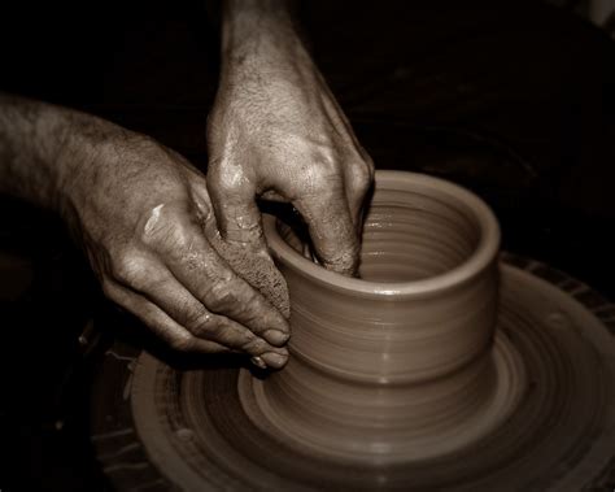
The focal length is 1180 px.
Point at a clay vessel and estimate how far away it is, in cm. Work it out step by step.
Pixel: (391, 332)
Opposite edges: (331, 457), (461, 190)
Span in pixels = √((461 - 331)² + (457 - 190)²) = 297 px
Physical span ≈ 19.0 cm
Depth = focal length × physical span / span in pixels = 1180 × 19.0 / 297 = 75.5 cm
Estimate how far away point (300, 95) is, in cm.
76.0
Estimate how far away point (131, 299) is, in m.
0.752
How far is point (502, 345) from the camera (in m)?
0.834
